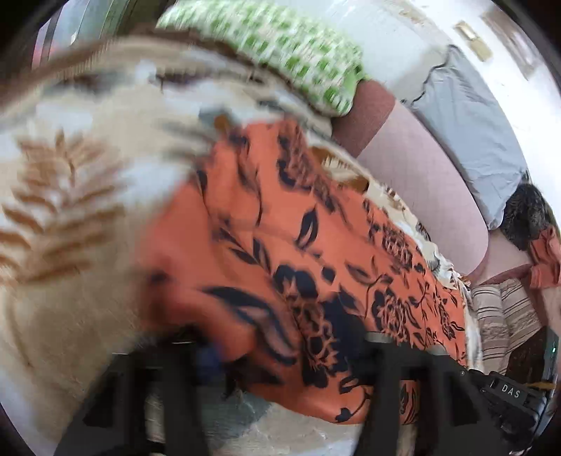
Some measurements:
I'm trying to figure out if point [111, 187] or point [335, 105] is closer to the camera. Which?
Point [111, 187]

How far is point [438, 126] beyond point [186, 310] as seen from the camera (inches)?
14.6 in

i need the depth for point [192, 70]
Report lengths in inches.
9.3 in

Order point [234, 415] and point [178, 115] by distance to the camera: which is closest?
Point [234, 415]

